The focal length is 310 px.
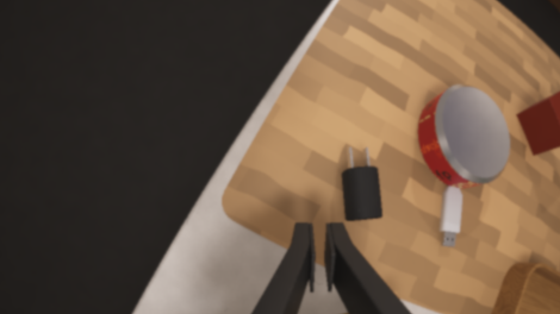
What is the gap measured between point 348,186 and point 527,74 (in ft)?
0.957

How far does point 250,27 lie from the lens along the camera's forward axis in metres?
1.012

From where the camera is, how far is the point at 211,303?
193mm

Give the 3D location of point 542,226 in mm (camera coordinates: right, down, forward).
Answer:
(276, 79, 243)

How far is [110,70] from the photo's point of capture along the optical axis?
910 mm

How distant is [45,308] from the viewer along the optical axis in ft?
2.343

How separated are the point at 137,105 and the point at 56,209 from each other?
425 millimetres

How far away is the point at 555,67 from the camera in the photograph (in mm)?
304

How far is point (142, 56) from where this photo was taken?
0.936 m

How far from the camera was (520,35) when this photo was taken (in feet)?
0.990

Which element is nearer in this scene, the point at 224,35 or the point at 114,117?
the point at 114,117

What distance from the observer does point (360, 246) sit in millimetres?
215

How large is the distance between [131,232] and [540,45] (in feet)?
3.316

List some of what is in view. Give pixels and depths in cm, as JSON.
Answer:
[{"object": "USB stick", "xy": [450, 215], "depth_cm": 22.1}, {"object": "tray", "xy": [540, 309], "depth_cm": 21.9}, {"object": "can", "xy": [464, 137], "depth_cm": 20.8}, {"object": "plug", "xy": [361, 190], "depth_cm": 19.8}, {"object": "cube", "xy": [549, 123], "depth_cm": 22.7}]

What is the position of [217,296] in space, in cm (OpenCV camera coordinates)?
(-4.3, 9.5, 19.5)

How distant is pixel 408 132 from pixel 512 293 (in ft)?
0.585
